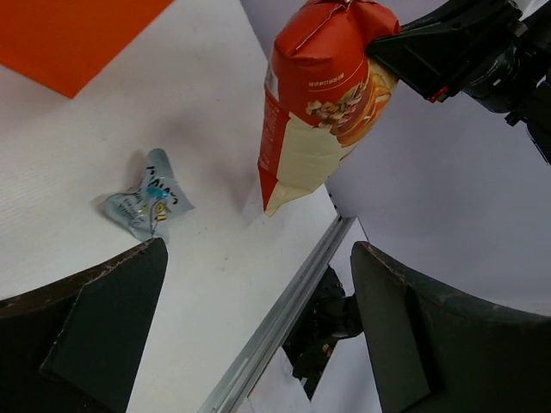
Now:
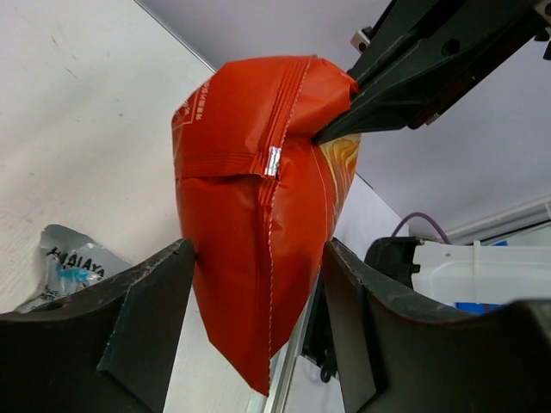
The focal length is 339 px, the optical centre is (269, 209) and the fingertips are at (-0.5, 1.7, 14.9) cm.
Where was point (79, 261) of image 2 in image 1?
[161, 185]
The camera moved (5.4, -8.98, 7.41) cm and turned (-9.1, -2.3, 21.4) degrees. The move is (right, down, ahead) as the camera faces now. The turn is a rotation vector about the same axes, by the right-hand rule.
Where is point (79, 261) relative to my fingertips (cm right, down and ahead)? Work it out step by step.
Same point in image 1: (161, 185)
Lens distortion: small
Without the rotation = (161, 185) rotated by (9.1, 2.3, -21.4) degrees = (163, 171)
Disparity in y = 171 − 261 = -90 px
Pixels from centre = 171 − 209 = -38 px
Depth = (focal length × move down − pixels from centre × move ahead) ÷ disparity = (339 × (-8.98) − (-38) × 7.41) ÷ (-90) = (-3044.22 − (-281.58)) ÷ (-90) = -2762.64 ÷ (-90) = 30.7 cm
Right of the camera = (x − centre x) × depth ÷ focal length = (79 − 269) × 30.7 ÷ 339 = -17.2 cm
Down from the camera = (y − centre y) × depth ÷ focal length = (261 − 209) × 30.7 ÷ 339 = 4.7 cm
From the fingertips = (right, down, depth) − fingertips = (-17.2, 4.7, 30.7) − (-0.5, 1.7, 14.9) = (-16.7, 3.0, 15.8) cm
Between the fingers? no
